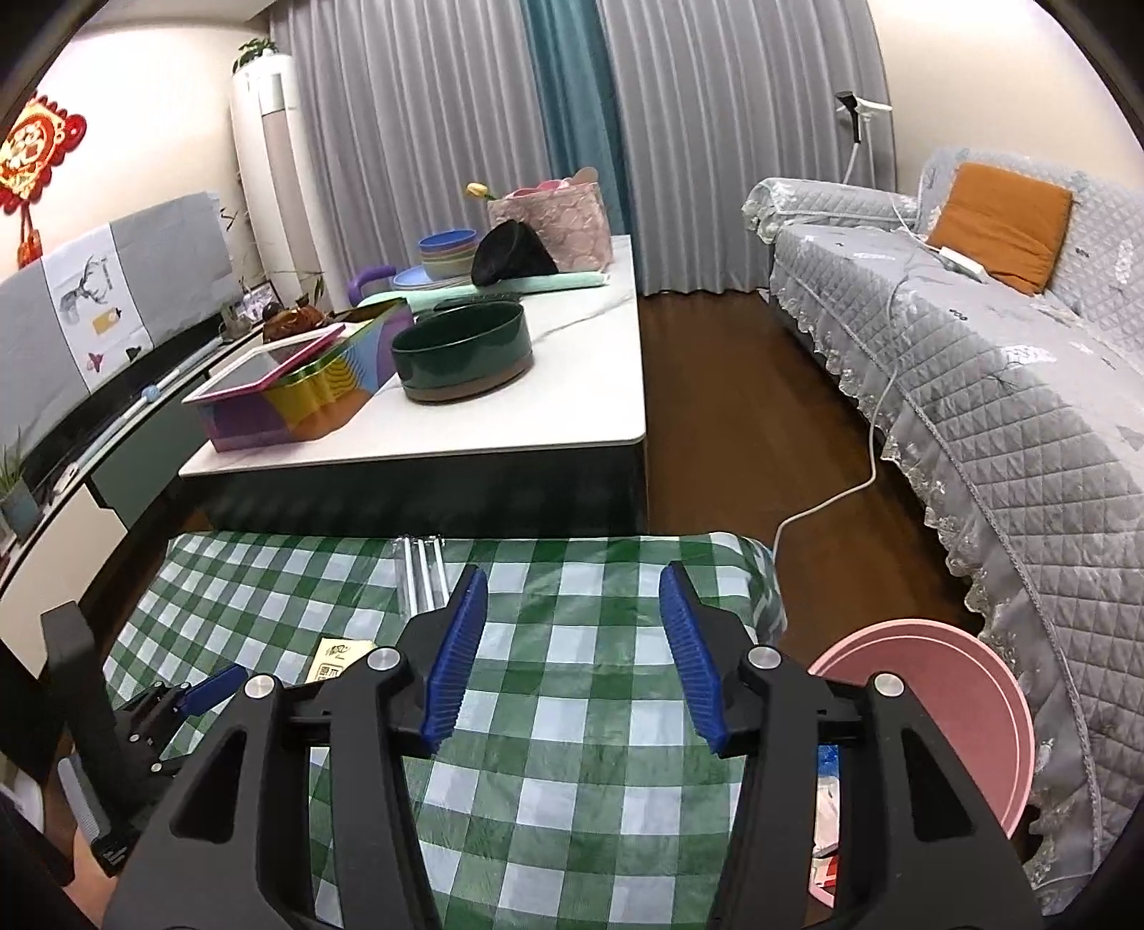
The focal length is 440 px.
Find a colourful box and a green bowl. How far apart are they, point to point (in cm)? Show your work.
Colourful box: pixel (301, 398), depth ~ 37.0 cm
Green bowl: pixel (463, 358), depth ~ 38.2 cm
Offset across the image ~ 17.1 cm
Depth offset = 38.2 - 37.0 = 1.2 cm
Straight-line distance = sqrt(offset across the image**2 + depth offset**2) = sqrt(17.1**2 + 1.2**2) = 17.1 cm
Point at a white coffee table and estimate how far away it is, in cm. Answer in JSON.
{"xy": [501, 423], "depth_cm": 35.9}
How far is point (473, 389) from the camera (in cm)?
40.0
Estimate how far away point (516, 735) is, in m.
0.240
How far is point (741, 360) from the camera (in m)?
1.366
